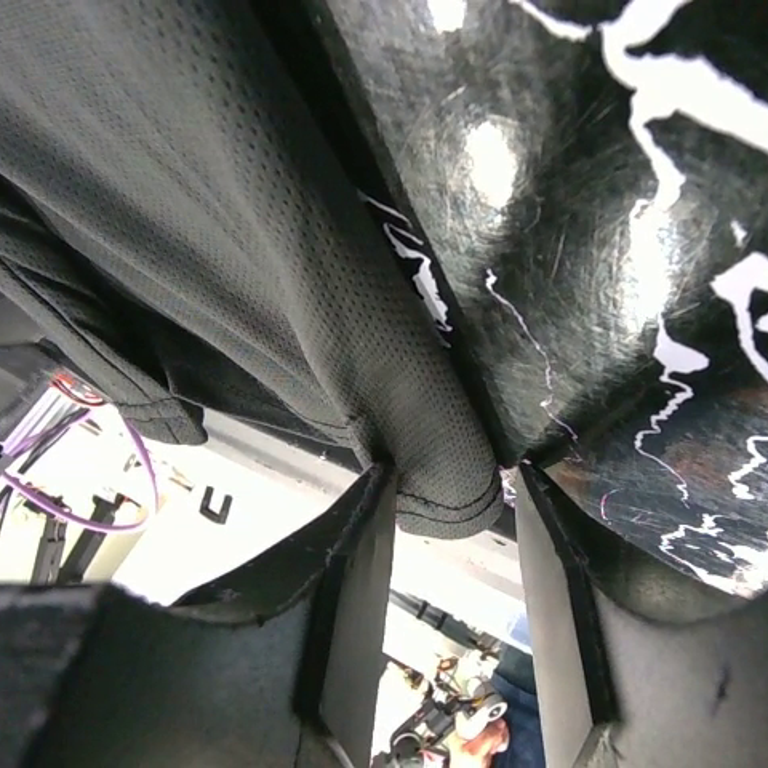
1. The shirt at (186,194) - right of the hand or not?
No.
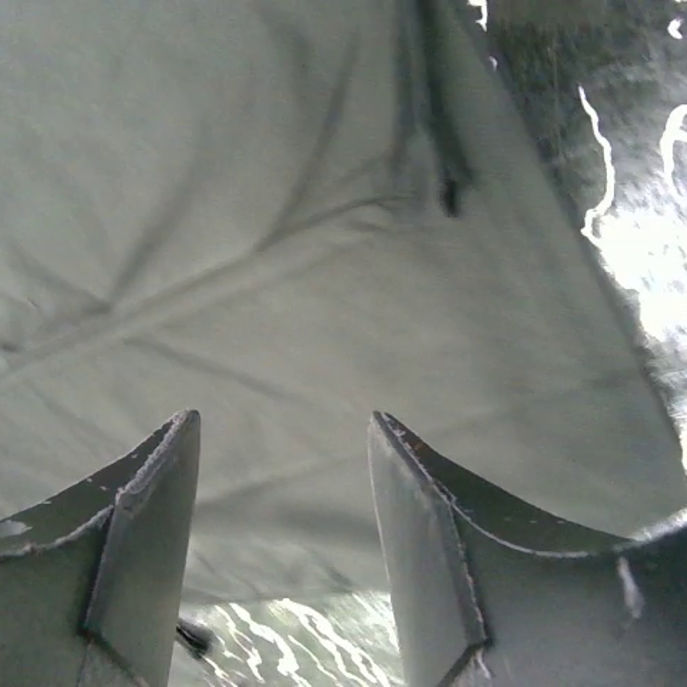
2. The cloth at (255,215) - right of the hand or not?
No.
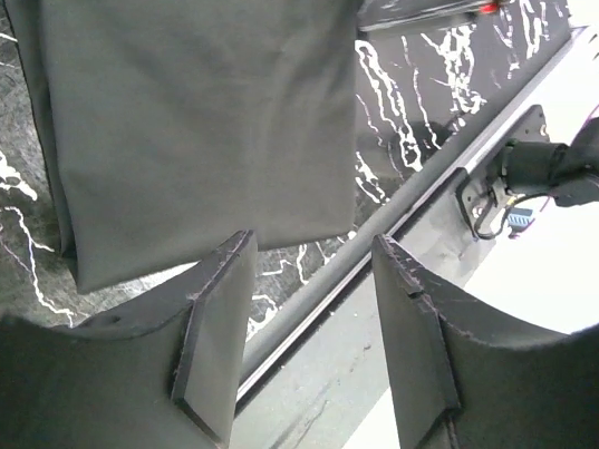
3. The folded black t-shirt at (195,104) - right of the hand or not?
No.
